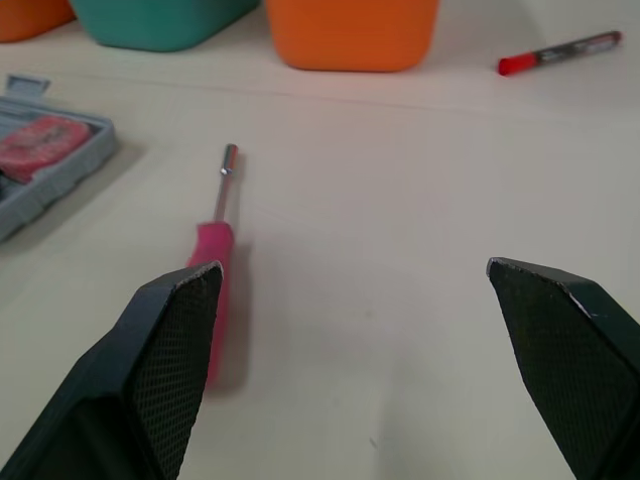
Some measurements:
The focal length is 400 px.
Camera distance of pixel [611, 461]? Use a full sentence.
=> In camera coordinates, pixel [611, 461] has a depth of 6.0 centimetres.
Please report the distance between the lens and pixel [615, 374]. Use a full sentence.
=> Measured from the camera, pixel [615, 374] is 5.9 centimetres away.
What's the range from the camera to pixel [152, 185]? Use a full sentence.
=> The camera is separated from pixel [152, 185] by 24.8 centimetres.
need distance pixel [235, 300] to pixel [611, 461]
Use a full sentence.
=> The direct distance between pixel [235, 300] and pixel [611, 461] works out to 14.9 centimetres.
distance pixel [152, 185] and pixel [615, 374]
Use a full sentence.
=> The direct distance between pixel [152, 185] and pixel [615, 374] works out to 24.7 centimetres.
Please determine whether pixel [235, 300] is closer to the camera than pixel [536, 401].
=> no
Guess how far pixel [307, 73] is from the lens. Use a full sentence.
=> The camera is separated from pixel [307, 73] by 36.2 centimetres.
